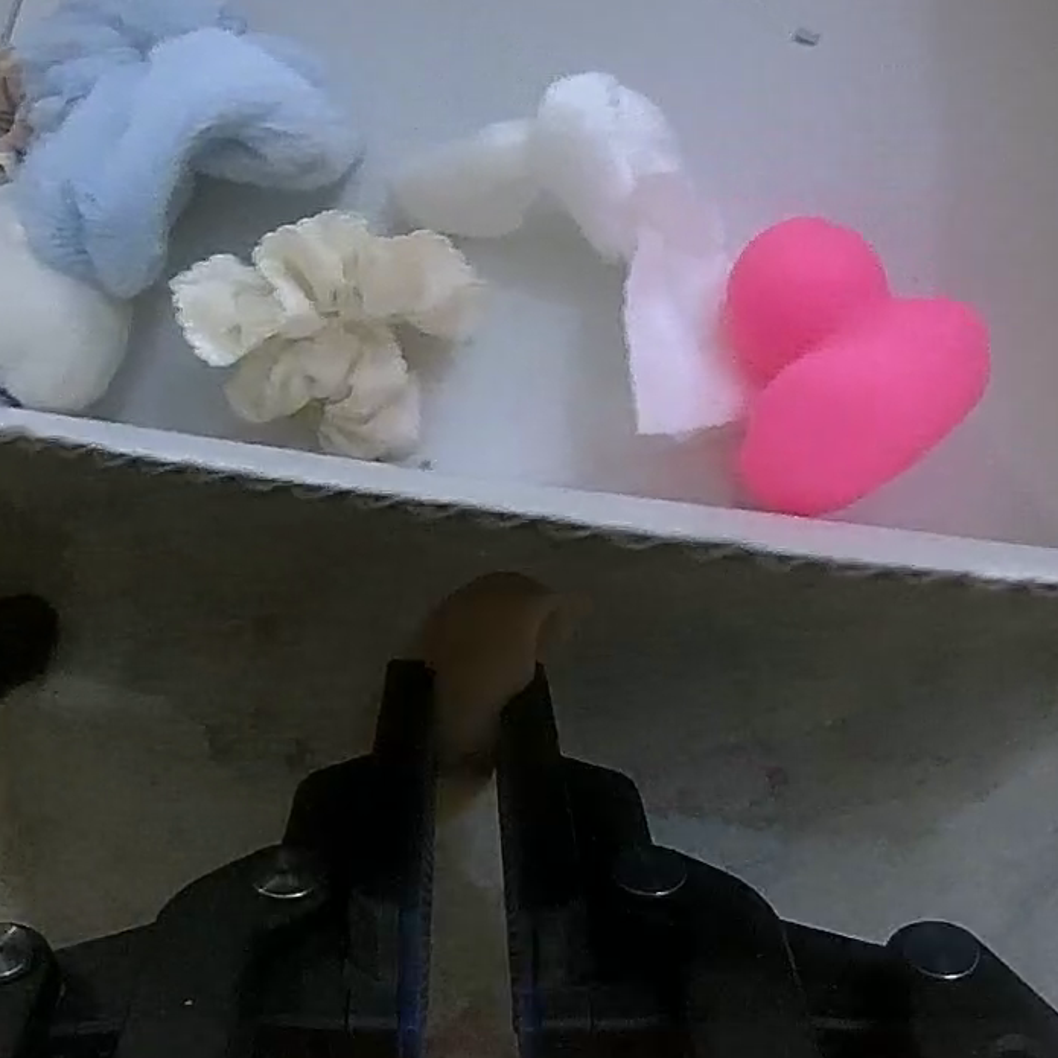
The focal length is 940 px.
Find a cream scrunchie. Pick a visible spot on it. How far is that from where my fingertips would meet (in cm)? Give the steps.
Where the fingertips would meet: at (474, 714), depth ≈ 12.9 cm
Cream scrunchie: at (321, 314), depth ≈ 15.2 cm
Ahead = object depth − fingertip depth = 15.2 − 12.9 = 2.3 cm
Right of the fingertips ≈ -2.5 cm
Down from the fingertips ≈ -6.0 cm
Straight-line distance = √(ahead² + right² + down²) = √(2.3² + (-2.5)² + (-6.0)²) = 6.9 cm
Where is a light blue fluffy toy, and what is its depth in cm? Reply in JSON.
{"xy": [156, 130], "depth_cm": 15.1}
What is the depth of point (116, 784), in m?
0.176
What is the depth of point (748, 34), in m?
0.173
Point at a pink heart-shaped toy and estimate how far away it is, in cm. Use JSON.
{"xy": [853, 358], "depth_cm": 12.3}
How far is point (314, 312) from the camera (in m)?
0.150
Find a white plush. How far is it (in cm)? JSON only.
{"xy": [26, 314], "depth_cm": 15.6}
